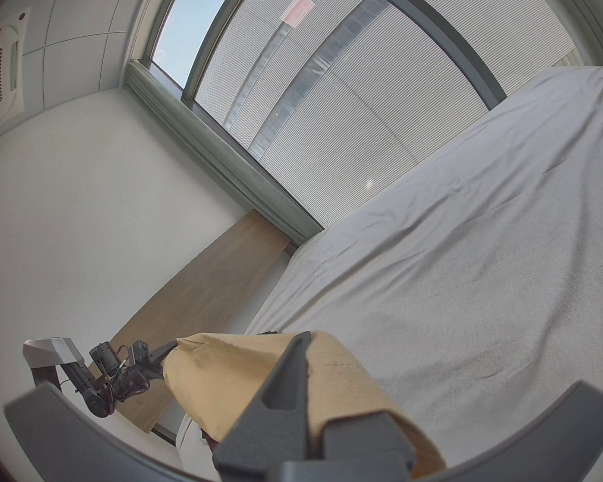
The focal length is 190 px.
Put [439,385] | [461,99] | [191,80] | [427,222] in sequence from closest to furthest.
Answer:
[439,385] → [427,222] → [461,99] → [191,80]

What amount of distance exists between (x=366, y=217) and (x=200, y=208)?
1128 mm

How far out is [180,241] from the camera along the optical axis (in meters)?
1.109

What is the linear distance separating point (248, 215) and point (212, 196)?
1.060 ft

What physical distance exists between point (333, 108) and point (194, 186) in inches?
44.60

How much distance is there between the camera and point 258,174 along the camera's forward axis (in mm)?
1305

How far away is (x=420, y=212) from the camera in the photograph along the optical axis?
20.48 inches

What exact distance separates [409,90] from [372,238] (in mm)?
859

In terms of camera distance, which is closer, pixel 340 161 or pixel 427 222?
pixel 427 222

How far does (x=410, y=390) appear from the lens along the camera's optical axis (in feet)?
0.676

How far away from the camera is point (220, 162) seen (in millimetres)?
1303

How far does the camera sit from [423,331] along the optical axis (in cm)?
26.1

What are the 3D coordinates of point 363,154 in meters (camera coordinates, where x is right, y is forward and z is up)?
(0.369, 1.069, 0.525)

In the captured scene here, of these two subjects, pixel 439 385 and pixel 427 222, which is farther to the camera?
pixel 427 222

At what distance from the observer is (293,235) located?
1.481m

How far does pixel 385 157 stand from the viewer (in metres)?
1.022

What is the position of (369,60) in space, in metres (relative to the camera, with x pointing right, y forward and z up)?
(0.355, 0.751, 0.967)

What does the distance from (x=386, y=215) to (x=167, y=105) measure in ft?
5.815

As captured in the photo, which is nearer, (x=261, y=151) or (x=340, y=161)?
(x=340, y=161)

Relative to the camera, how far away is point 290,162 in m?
1.305

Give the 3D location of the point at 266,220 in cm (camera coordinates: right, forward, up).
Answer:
(-27.2, 150.0, 16.0)

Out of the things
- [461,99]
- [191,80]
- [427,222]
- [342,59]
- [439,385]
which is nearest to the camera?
[439,385]

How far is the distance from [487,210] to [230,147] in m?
1.453
